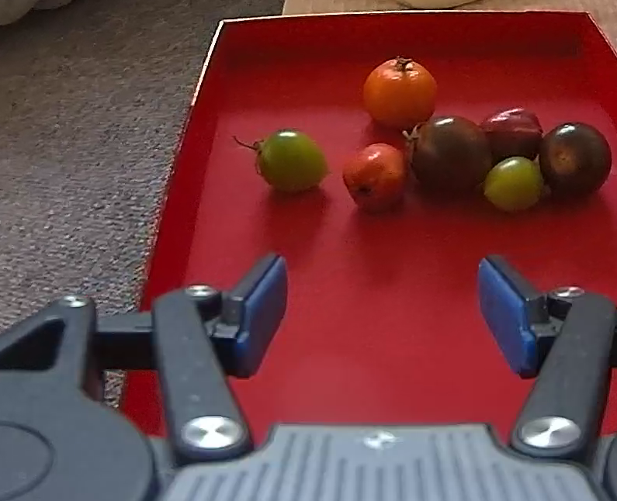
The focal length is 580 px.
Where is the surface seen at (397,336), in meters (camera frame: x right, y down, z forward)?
(0.036, 0.036, 0.236)

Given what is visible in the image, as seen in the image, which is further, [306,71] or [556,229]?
[306,71]

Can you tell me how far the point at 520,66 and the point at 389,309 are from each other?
190 millimetres

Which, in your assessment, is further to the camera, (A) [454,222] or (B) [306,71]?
(B) [306,71]

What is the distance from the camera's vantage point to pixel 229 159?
0.306 metres

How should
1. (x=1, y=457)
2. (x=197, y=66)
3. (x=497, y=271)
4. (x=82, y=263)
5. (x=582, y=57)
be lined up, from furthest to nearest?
(x=197, y=66), (x=582, y=57), (x=82, y=263), (x=497, y=271), (x=1, y=457)

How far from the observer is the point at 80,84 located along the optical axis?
38.9 cm

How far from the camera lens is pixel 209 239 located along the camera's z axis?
10.84 inches

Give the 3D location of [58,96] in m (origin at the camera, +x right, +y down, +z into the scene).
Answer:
(-0.186, -0.103, 0.384)

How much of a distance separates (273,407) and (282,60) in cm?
22.0

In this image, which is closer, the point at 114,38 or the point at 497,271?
the point at 497,271

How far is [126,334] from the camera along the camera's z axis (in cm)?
9.8

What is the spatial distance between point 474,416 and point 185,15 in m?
0.373

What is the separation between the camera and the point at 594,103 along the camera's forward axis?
0.303m

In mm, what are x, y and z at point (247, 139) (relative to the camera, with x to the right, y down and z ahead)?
(-34, -61, 315)

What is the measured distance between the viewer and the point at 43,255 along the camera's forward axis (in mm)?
290

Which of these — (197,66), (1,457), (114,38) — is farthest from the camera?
(114,38)

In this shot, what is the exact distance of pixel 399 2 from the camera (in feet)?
1.281

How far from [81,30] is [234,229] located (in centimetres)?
28.8

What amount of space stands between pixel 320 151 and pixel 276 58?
0.102 m

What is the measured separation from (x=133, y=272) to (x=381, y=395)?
13.2 cm

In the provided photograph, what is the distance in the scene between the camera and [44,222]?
30.5cm

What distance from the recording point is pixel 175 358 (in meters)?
0.088
